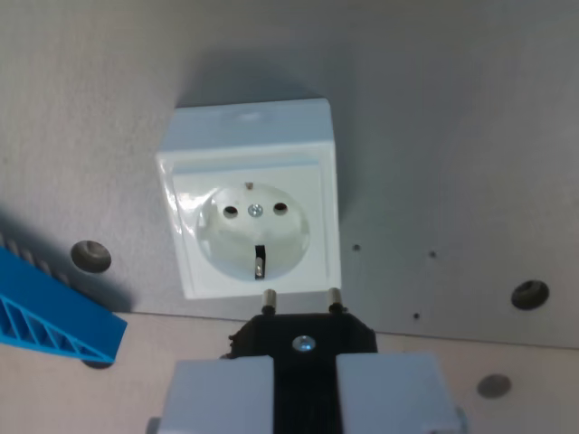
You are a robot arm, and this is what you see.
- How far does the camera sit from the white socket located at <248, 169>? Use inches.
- 7.2 inches
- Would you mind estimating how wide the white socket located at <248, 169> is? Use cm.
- 5.9 centimetres
